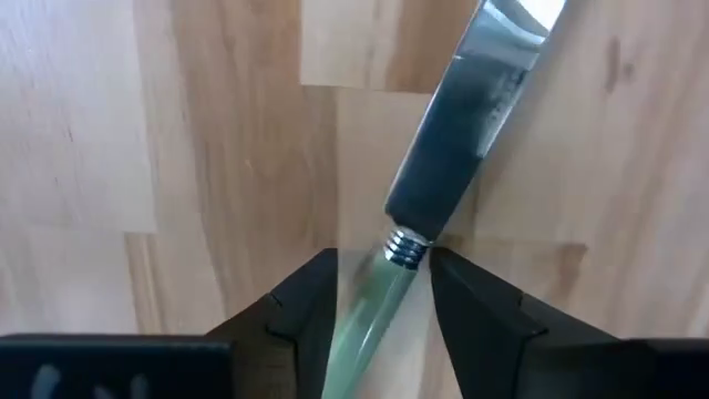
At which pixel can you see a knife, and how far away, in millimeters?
[449, 155], 97 millimeters

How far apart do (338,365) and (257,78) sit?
0.313 feet

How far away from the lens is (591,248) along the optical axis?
0.360ft

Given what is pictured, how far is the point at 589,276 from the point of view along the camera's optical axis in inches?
4.43

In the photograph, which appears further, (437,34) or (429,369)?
(429,369)

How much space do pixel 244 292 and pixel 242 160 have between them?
4.5 centimetres

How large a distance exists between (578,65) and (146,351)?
11.1cm

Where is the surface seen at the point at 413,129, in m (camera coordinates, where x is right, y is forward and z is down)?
(0.016, 0.101, -0.021)

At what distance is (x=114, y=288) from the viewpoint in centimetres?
12.1

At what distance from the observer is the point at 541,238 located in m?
0.109

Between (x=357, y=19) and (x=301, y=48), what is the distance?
0.64 inches

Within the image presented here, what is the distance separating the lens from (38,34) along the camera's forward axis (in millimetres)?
97

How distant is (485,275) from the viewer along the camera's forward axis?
3.32 inches

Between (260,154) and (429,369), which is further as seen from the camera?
(429,369)

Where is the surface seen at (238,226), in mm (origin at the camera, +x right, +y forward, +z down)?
(-37, 112, 7)

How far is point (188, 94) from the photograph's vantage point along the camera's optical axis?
10.0cm

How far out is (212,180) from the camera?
4.25 inches
